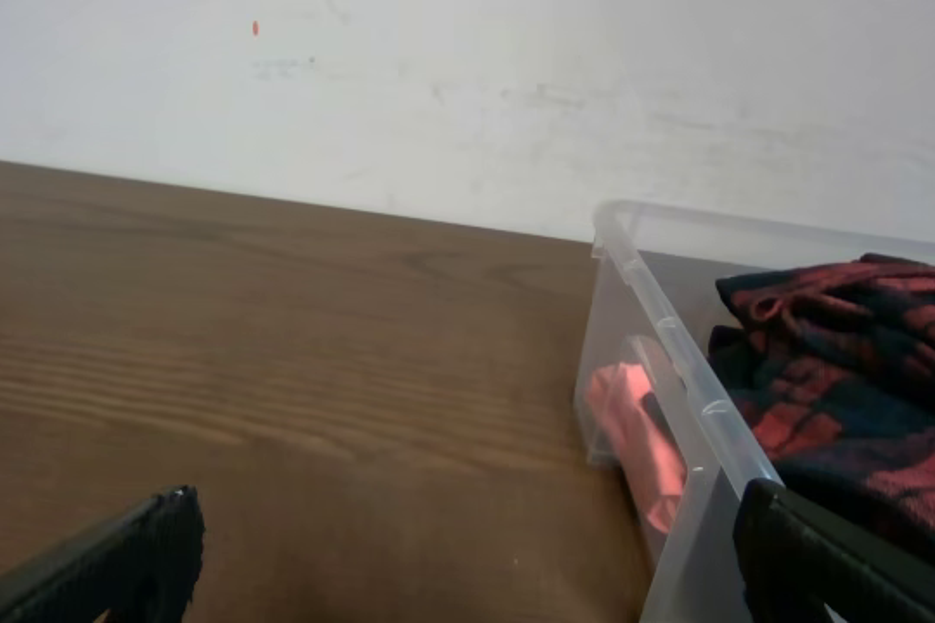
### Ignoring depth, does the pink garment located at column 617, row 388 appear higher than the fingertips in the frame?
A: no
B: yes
B

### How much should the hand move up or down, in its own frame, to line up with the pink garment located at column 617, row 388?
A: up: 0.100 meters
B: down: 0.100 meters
B

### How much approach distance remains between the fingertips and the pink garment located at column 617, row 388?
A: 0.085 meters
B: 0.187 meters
B

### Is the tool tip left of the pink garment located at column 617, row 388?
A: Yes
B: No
A

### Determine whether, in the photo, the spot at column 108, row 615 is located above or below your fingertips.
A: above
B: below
B

